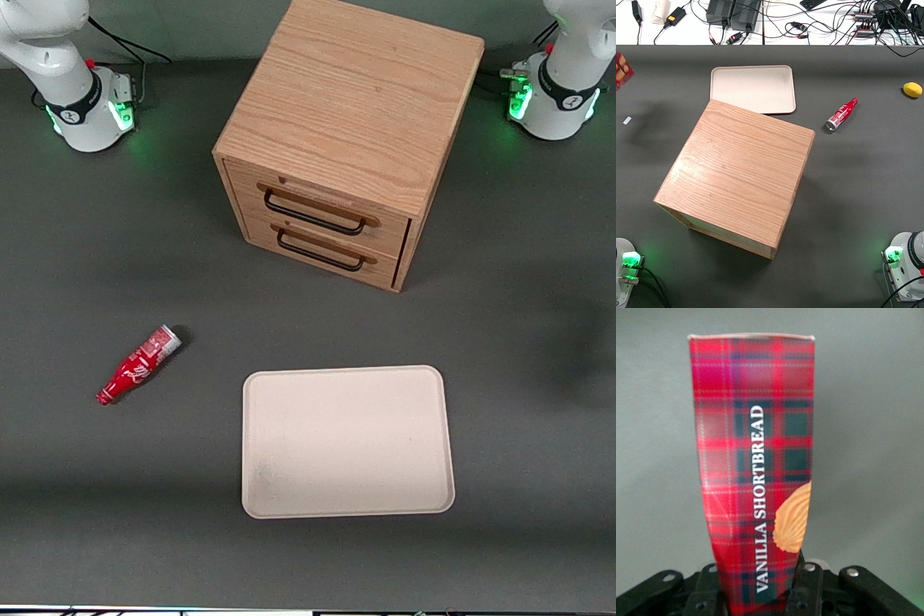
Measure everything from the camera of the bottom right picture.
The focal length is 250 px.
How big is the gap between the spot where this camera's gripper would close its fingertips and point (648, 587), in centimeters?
7.5

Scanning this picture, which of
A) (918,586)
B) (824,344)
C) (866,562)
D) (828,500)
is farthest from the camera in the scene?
(918,586)

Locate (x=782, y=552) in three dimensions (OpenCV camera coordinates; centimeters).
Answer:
(0.5, 3.3, 9.1)

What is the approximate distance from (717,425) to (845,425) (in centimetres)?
32.9

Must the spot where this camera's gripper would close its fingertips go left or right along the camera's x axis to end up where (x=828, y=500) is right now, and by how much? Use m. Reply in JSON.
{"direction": "right", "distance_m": 0.101}

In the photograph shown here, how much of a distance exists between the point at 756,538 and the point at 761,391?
0.051 m

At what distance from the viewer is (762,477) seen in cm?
8.6

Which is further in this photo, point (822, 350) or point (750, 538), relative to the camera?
point (822, 350)

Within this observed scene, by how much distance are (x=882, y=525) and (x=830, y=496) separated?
4.96 inches

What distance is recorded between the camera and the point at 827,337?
34.0 cm

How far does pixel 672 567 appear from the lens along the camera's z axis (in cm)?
39.8

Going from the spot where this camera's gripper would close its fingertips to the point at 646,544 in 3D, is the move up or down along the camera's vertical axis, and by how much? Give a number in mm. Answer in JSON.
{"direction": "down", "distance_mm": 69}

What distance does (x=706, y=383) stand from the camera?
0.258 ft

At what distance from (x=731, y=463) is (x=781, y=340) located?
0.042m

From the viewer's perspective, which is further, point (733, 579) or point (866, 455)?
point (866, 455)

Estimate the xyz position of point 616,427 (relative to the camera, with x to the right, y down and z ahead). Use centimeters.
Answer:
(-19.7, -4.4, 33.0)

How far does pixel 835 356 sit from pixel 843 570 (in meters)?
0.315

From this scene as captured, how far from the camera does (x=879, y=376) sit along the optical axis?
0.367 metres

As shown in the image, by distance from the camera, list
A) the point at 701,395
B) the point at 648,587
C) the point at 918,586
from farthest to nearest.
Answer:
the point at 918,586
the point at 648,587
the point at 701,395

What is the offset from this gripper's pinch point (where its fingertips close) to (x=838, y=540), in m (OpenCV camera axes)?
(0.128, 0.085, 0.274)

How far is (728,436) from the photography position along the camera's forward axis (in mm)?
82

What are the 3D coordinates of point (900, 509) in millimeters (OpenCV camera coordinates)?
(239, 87, 442)

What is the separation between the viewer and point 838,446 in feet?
1.269

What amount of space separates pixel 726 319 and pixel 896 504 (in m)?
0.400

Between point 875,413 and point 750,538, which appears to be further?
point 875,413

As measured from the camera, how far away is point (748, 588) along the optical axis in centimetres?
9.2

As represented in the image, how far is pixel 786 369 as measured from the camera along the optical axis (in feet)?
0.258
